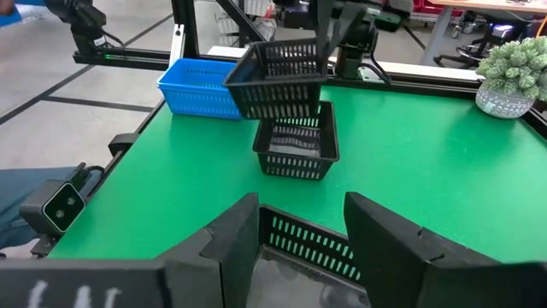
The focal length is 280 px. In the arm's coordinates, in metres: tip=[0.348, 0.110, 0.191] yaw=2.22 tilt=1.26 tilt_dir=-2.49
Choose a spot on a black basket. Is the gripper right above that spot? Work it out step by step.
Black basket: pixel (289, 68)
Spot straight below the gripper: below the picture
Error right in the picture ~ 0.008 m
Error up in the picture ~ 0.320 m
Picture right, in the arm's axes = (cos(yaw), sin(yaw)) = (cos(2.22), sin(2.22)) = (-0.605, 0.797)
Picture up, in the arm's axes = (-sin(yaw), cos(yaw)) = (-0.797, -0.605)
Move = error right * picture right + error up * picture up = 0.008 * (-0.605, 0.797) + 0.320 * (-0.797, -0.605) = (-0.260, -0.187) m
New position = tip + move = (0.348, 0.110) + (-0.260, -0.187) = (0.088, -0.077) m
Distance to move = sqrt((-0.260)**2 + (-0.187)**2) = 0.320 m
Lined up (within 0.02 m)? 0.320 >= 0.02, so no
